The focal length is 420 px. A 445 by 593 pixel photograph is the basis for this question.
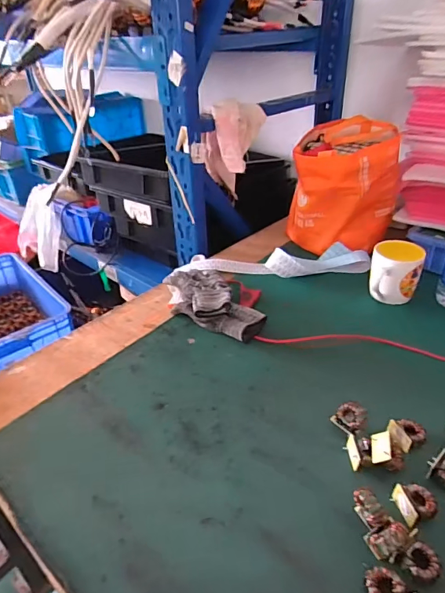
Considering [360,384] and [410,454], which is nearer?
[410,454]

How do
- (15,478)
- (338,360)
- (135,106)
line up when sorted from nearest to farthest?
(15,478)
(338,360)
(135,106)

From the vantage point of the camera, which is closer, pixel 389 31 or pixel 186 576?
pixel 186 576

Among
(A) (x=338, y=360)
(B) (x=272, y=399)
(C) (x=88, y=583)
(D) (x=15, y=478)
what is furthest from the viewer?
(A) (x=338, y=360)

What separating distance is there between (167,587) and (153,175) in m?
0.81

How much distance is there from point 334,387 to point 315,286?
235 millimetres

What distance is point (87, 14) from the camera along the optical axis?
0.70 meters

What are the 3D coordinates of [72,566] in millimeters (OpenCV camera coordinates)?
(-143, 258, 398)

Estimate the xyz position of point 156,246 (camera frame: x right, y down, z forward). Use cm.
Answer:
(-18.6, -14.0, 117.5)

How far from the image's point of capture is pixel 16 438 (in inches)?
20.74

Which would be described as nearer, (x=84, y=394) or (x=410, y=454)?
(x=410, y=454)

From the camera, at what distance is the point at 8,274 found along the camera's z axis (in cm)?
168.2

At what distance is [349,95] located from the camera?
1.10 m

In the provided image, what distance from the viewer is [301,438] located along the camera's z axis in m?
0.52

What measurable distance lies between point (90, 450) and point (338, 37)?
1111mm

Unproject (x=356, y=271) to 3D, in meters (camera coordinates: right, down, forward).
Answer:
(0.270, -0.051, 0.836)

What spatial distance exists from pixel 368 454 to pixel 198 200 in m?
0.60

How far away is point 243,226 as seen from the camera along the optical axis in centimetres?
99.9

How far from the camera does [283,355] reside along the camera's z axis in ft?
2.12

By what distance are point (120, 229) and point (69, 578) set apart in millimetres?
962

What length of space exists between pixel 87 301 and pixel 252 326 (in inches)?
48.01

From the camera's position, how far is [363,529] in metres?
0.41

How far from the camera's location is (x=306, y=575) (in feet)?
1.27
